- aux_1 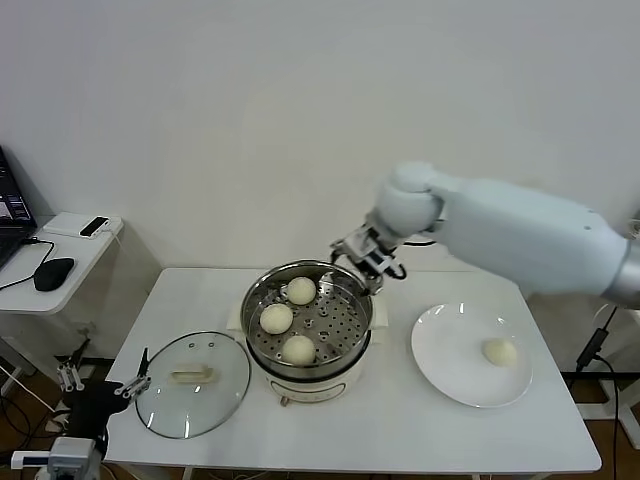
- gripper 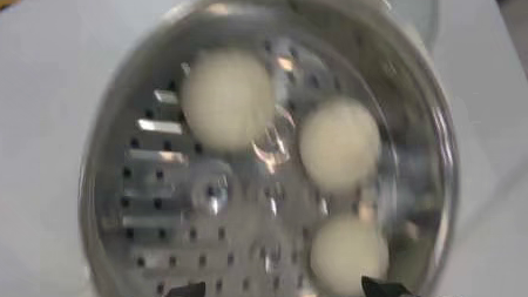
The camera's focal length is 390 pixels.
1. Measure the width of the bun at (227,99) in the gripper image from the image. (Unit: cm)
7.1
